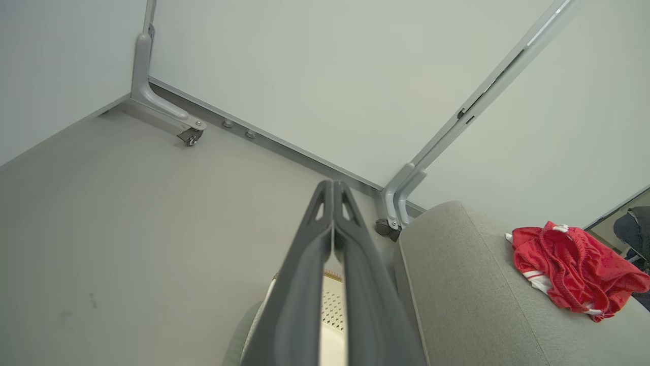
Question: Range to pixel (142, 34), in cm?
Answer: Maybe 58.8 centimetres.

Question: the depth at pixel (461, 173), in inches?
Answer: Around 39.5 inches.

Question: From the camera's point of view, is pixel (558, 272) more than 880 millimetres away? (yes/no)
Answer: no

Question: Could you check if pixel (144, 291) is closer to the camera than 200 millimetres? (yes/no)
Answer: no

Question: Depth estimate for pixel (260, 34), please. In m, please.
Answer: Roughly 0.708 metres from the viewpoint.

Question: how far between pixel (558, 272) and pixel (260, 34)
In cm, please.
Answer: I'd say 90.6 centimetres.

